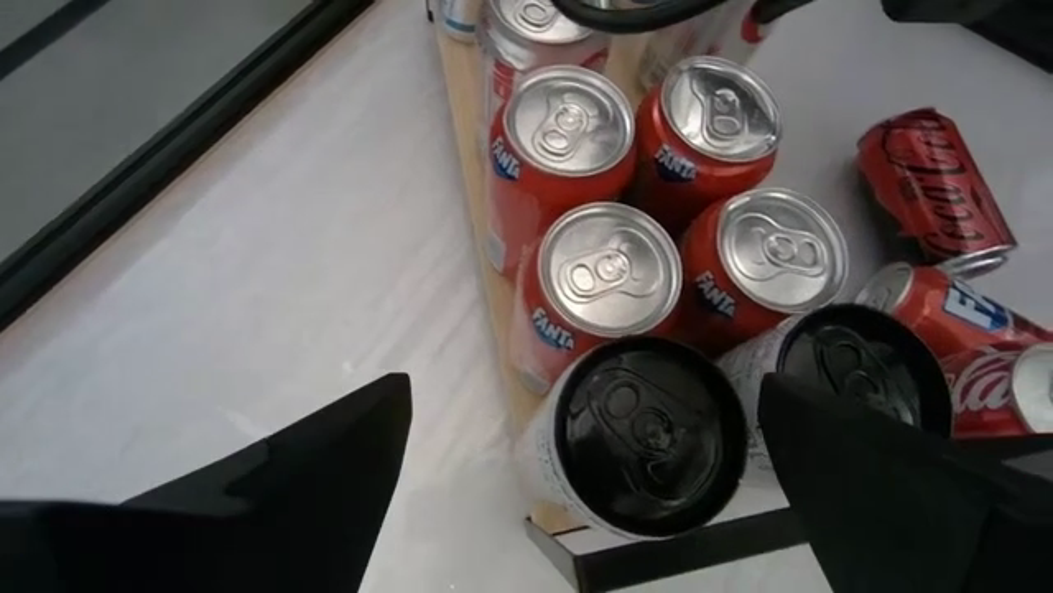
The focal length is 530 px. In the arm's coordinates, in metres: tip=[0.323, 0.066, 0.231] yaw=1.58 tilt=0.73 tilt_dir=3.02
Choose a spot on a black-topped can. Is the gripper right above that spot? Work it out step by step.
Black-topped can: pixel (630, 447)
Spot straight below the gripper: (551, 423)
Error right in the picture ~ 0.022 m
Error up in the picture ~ -0.006 m
Picture right, in the arm's axes = (cos(yaw), sin(yaw)) = (cos(1.58), sin(1.58)) = (-0.009, 1.000)
Picture up, in the arm's axes = (-sin(yaw), cos(yaw)) = (-1.000, -0.009)
Move = error right * picture right + error up * picture up = 0.022 * (-0.009, 1.000) + (-0.006) * (-1.000, -0.009) = (0.006, 0.022) m
Goal = tip + move = (0.323, 0.066) + (0.006, 0.022) = (0.329, 0.088) m
Distance to move = sqrt(0.006**2 + 0.022**2) = 0.023 m
Lined up (within 0.02 m)? 0.023 >= 0.02, so no
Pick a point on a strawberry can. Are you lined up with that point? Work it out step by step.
Strawberry can: pixel (598, 285)
Spot straight below the gripper: (551, 423)
Error right in the picture ~ 0.022 m
Error up in the picture ~ 0.054 m
Picture right, in the arm's axes = (cos(yaw), sin(yaw)) = (cos(1.58), sin(1.58)) = (-0.009, 1.000)
Picture up, in the arm's axes = (-sin(yaw), cos(yaw)) = (-1.000, -0.009)
Move = error right * picture right + error up * picture up = 0.022 * (-0.009, 1.000) + 0.054 * (-1.000, -0.009) = (-0.054, 0.022) m
Goal = tip + move = (0.323, 0.066) + (-0.054, 0.022) = (0.269, 0.088) m
Distance to move = sqrt((-0.054)**2 + 0.022**2) = 0.058 m
Lined up (within 0.02 m)? 0.058 >= 0.02, so no
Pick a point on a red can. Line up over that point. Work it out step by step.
Red can: pixel (941, 219)
Spot straight below the gripper: (551, 423)
Error right in the picture ~ 0.287 m
Error up in the picture ~ 0.158 m
Picture right, in the arm's axes = (cos(yaw), sin(yaw)) = (cos(1.58), sin(1.58)) = (-0.009, 1.000)
Picture up, in the arm's axes = (-sin(yaw), cos(yaw)) = (-1.000, -0.009)
Move = error right * picture right + error up * picture up = 0.287 * (-0.009, 1.000) + 0.158 * (-1.000, -0.009) = (-0.161, 0.286) m
Goal = tip + move = (0.323, 0.066) + (-0.161, 0.286) = (0.162, 0.352) m
Distance to move = sqrt((-0.161)**2 + 0.286**2) = 0.328 m
Lined up to begin with (within 0.02 m)? 0.328 >= 0.02, so no
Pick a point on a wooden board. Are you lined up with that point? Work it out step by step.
Wooden board: pixel (458, 55)
Spot straight below the gripper: (551, 423)
Error right in the picture ~ -0.041 m
Error up in the picture ~ 0.273 m
Picture right, in the arm's axes = (cos(yaw), sin(yaw)) = (cos(1.58), sin(1.58)) = (-0.009, 1.000)
Picture up, in the arm's axes = (-sin(yaw), cos(yaw)) = (-1.000, -0.009)
Move = error right * picture right + error up * picture up = -0.041 * (-0.009, 1.000) + 0.273 * (-1.000, -0.009) = (-0.273, -0.043) m
Goal = tip + move = (0.323, 0.066) + (-0.273, -0.043) = (0.050, 0.023) m
Distance to move = sqrt((-0.273)**2 + (-0.043)**2) = 0.276 m
Lined up (within 0.02 m)? 0.276 >= 0.02, so no
